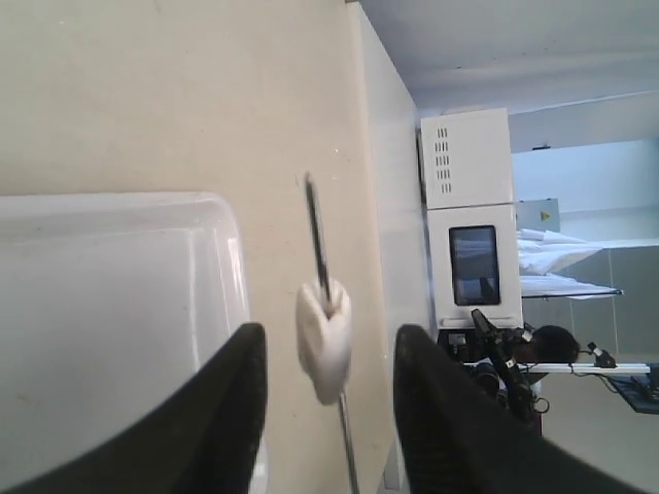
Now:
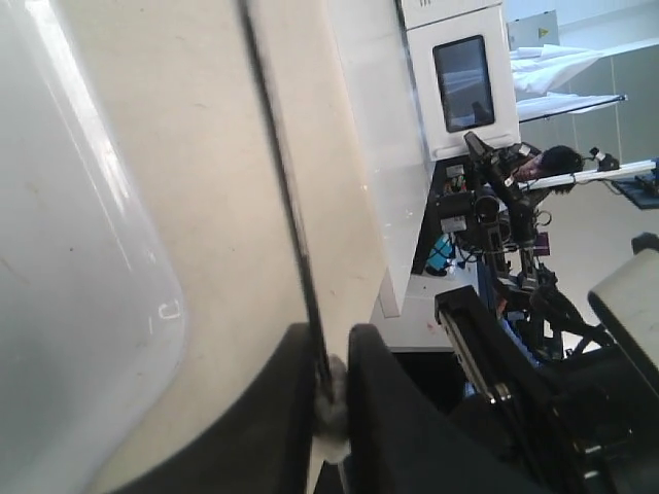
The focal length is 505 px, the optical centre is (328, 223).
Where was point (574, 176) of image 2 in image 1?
[572, 367]
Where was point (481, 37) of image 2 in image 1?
[493, 227]
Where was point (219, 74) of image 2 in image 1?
[303, 266]
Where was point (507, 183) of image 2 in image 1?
[508, 365]
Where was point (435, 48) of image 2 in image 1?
[450, 229]
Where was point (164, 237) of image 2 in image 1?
hidden
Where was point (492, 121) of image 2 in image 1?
[498, 303]
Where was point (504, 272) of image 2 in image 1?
hidden
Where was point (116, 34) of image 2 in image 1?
[255, 246]
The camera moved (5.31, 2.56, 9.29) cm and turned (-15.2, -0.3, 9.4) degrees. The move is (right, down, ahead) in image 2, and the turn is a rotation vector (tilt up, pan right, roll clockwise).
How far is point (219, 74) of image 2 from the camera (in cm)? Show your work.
Match in image 1: (303, 266)
Lens distortion: small
Corrected for the turn = (303, 266) rotated by (15.2, 0.3, -9.4) degrees = (302, 135)
Parallax in x = 302 − 219 = 83 px
Pixels from centre = 302 − 328 = -26 px
Depth = (focal length × move right − pixels from centre × move ahead) / parallax = (505 × 5.31 − (-26) × 9.29) / 83 = (2681.55 − (-241.54)) / 83 = 2923.09 / 83 = 35.2 cm
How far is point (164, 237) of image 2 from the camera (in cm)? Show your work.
Match in image 1: hidden, so can't triangulate
Depth ≈ 26.4 cm
